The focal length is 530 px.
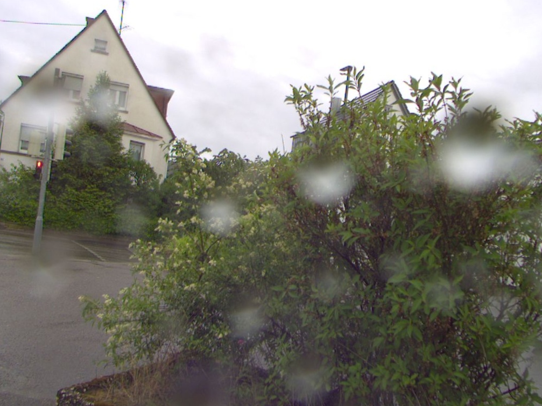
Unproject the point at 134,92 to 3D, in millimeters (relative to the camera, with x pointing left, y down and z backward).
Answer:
(7160, -5570, -28045)

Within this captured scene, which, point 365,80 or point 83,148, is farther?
point 83,148

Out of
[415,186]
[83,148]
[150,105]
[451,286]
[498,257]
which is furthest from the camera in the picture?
[150,105]

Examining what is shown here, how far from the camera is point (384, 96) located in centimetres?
253

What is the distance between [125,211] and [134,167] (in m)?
2.09

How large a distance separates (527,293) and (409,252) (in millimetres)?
668

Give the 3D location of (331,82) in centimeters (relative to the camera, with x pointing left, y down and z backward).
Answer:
(-29, -56, -257)

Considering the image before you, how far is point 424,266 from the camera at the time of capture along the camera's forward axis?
2.01m

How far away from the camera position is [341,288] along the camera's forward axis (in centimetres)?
268

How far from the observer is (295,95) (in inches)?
104

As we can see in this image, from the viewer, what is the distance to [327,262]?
101 inches

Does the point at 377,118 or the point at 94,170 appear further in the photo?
the point at 94,170

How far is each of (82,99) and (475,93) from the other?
25.5m

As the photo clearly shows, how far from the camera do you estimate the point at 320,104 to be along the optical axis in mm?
2529

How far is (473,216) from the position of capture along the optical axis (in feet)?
6.72

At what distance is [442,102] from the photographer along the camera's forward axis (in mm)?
2073

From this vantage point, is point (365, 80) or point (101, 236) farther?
point (101, 236)

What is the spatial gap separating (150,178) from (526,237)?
2423cm

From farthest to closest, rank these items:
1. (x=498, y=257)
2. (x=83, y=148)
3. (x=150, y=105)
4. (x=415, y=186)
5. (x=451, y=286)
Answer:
(x=150, y=105) → (x=83, y=148) → (x=415, y=186) → (x=498, y=257) → (x=451, y=286)

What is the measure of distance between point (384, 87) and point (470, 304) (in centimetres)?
110

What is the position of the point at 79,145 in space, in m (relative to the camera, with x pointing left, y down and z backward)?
(8.76, -2.51, -24.42)

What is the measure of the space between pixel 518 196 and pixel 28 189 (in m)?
25.3

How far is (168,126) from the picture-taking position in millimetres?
28477
